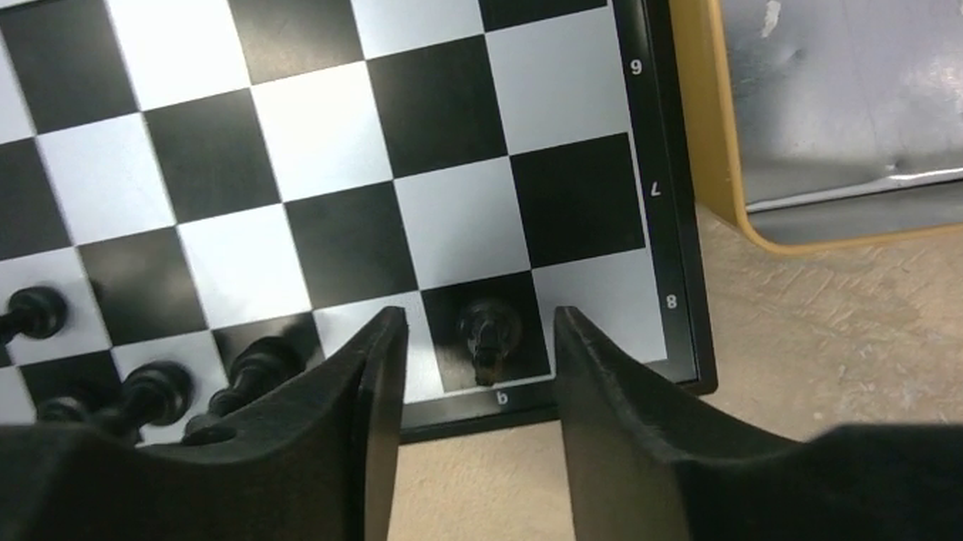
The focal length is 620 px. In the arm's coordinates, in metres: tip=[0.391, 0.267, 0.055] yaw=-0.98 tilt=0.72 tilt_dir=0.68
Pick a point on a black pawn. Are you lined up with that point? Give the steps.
Black pawn: at (37, 309)
Going straight down, the gripper lands at: (486, 296)
Gap right in the picture ≈ -0.128 m
Gap up in the picture ≈ -0.004 m
Picture right, in the arm's axes = (cos(yaw), sin(yaw)) = (cos(-0.98), sin(-0.98)) = (0.557, -0.830)
Picture up, in the arm's axes = (-sin(yaw), cos(yaw)) = (0.830, 0.557)
Move = gap right × picture right + gap up × picture up = -0.128 × (0.557, -0.830) + (-0.004) × (0.830, 0.557) = (-0.075, 0.104) m
Goal = tip + move = (0.391, 0.267) + (-0.075, 0.104) = (0.316, 0.371) m
Distance to move = √((-0.075)² + 0.104²) = 0.128 m
Lined up (within 0.02 m)? 0.128 ≥ 0.02, so no
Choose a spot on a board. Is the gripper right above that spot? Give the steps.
Board: at (259, 120)
Going straight down, the gripper lands at: (486, 296)
Gap right in the picture ≈ -0.060 m
Gap up in the picture ≈ 0.047 m
Picture right, in the arm's axes = (cos(yaw), sin(yaw)) = (cos(-0.98), sin(-0.98)) = (0.557, -0.830)
Picture up, in the arm's axes = (-sin(yaw), cos(yaw)) = (0.830, 0.557)
Move = gap right × picture right + gap up × picture up = -0.060 × (0.557, -0.830) + 0.047 × (0.830, 0.557) = (0.006, 0.076) m
Goal = tip + move = (0.391, 0.267) + (0.006, 0.076) = (0.397, 0.343) m
Distance to move = √(0.006² + 0.076²) = 0.076 m
Lined up (within 0.02 m)? 0.076 ≥ 0.02, so no
